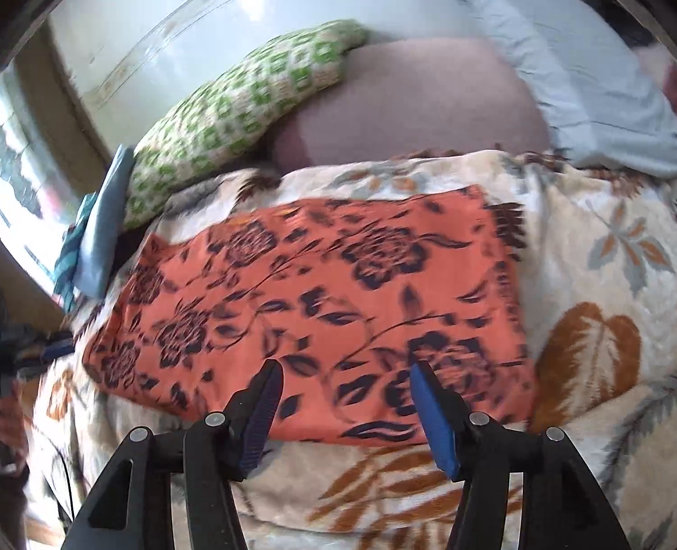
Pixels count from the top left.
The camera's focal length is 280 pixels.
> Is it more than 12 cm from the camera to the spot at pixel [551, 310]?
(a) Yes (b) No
a
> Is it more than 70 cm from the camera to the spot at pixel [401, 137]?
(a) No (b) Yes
a
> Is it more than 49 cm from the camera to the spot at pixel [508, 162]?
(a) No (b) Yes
a
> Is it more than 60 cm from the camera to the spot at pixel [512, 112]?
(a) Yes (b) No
b
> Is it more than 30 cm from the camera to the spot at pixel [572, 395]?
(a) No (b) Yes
a
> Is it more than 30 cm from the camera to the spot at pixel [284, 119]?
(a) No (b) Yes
b
